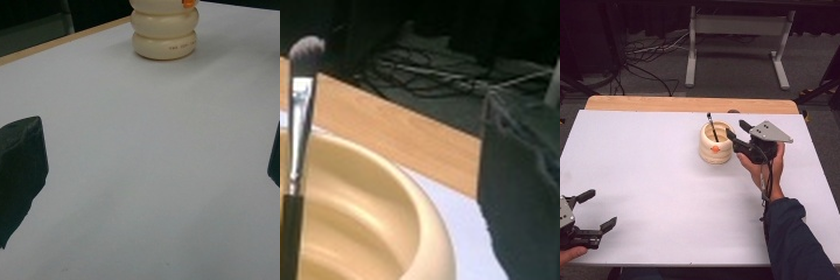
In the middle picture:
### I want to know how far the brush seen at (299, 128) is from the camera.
Roughly 7.2 inches.

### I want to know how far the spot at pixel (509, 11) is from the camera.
Roughly 81.9 inches.

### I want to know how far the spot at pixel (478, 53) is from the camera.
Roughly 85.3 inches.

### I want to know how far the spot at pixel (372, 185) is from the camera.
Roughly 8.0 inches.

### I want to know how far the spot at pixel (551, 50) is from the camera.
Roughly 83.1 inches.

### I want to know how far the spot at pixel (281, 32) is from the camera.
Roughly 63.2 inches.

